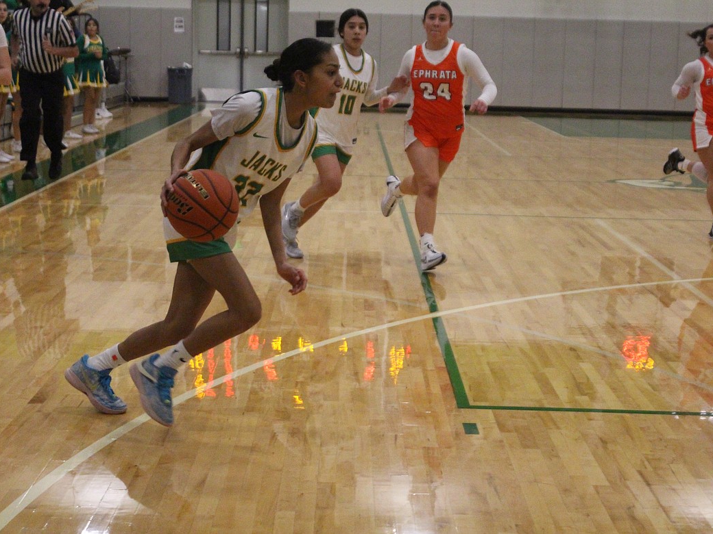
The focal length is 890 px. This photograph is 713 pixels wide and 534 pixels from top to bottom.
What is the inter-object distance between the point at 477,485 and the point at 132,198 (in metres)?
5.79

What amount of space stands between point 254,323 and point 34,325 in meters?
1.80

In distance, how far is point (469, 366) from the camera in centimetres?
403

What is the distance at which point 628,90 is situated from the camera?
19.7 metres

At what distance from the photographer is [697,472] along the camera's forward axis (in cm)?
300

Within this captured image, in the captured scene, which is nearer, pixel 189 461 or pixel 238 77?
pixel 189 461

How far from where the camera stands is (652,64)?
768 inches

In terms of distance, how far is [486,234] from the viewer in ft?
22.9

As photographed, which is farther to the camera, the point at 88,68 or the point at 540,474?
the point at 88,68

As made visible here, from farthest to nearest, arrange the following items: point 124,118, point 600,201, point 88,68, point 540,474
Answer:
point 124,118
point 88,68
point 600,201
point 540,474

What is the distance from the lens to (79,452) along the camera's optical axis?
303 cm

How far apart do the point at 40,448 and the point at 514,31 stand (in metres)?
18.0

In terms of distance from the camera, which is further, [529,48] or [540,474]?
[529,48]

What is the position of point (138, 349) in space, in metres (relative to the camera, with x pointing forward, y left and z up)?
(3.24, 0.79, -0.30)

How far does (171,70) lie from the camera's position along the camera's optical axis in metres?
19.1

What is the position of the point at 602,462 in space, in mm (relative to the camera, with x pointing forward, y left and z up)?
(3057, -850, -675)

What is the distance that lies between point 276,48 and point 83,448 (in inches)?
695

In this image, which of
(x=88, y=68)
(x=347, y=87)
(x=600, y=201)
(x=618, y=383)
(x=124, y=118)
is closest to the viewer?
(x=618, y=383)

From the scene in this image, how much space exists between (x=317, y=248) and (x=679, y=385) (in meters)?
3.05

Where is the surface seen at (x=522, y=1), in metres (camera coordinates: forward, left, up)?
(19.32, -3.62, 5.80)

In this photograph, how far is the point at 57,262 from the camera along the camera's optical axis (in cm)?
560

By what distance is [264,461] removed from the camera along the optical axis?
9.95 feet

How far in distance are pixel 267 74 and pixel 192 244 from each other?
0.76m
